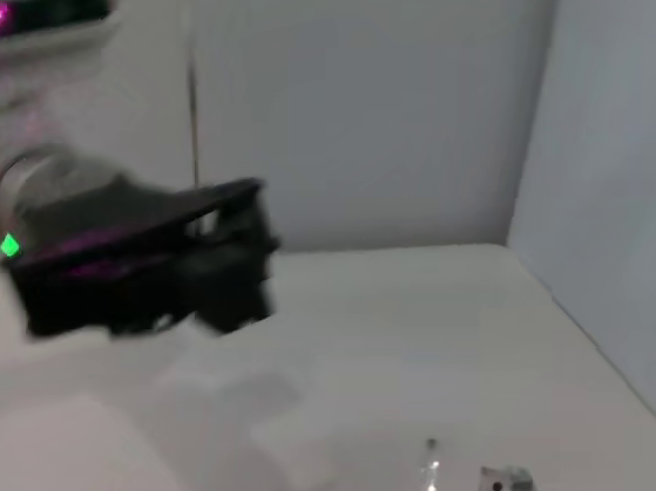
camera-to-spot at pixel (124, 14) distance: 65.8 centimeters.
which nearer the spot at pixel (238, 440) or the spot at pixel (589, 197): The spot at pixel (238, 440).
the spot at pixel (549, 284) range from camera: 77.0 centimeters.
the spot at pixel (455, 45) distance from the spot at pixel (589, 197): 20.2 centimeters.
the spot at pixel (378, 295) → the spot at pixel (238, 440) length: 24.8 centimeters.
